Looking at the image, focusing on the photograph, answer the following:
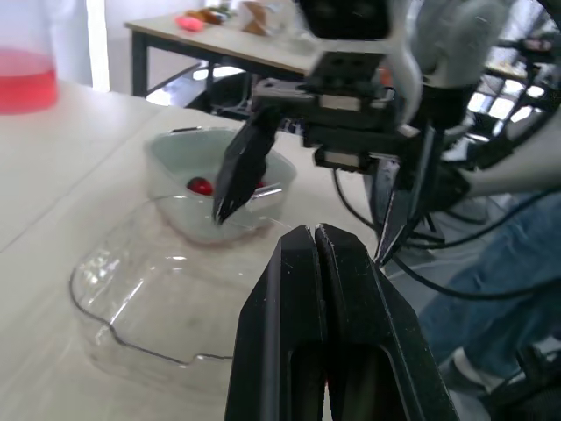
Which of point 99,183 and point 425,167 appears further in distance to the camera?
point 99,183

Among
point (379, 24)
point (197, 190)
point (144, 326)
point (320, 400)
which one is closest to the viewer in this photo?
point (320, 400)

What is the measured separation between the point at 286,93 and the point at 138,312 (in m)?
0.22

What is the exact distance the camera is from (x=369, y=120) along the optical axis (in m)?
0.17

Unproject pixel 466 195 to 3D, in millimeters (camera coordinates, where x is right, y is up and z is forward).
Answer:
(157, 15, 295)

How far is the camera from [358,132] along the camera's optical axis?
17.9cm

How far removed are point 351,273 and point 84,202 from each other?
41.2cm

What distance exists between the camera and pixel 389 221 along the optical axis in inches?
7.25

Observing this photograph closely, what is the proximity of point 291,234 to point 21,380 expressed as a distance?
0.26 m

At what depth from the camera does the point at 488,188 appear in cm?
29.9

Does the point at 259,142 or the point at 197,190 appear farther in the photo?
the point at 197,190

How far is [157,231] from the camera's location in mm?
344

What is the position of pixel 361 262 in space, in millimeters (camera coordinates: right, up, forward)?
(16, -10, 71)

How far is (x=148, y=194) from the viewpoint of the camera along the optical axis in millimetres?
427

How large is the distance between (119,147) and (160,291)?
300 millimetres

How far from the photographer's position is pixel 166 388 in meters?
0.24

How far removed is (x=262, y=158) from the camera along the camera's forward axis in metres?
0.20

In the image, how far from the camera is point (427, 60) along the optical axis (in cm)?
19.3

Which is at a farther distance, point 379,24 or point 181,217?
point 181,217

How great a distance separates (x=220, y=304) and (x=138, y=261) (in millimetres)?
88

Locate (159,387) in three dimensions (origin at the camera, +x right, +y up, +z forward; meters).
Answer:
(-0.088, -0.124, 0.244)

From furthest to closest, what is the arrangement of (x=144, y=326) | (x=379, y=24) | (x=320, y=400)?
(x=144, y=326) > (x=379, y=24) > (x=320, y=400)

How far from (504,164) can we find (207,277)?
285 mm
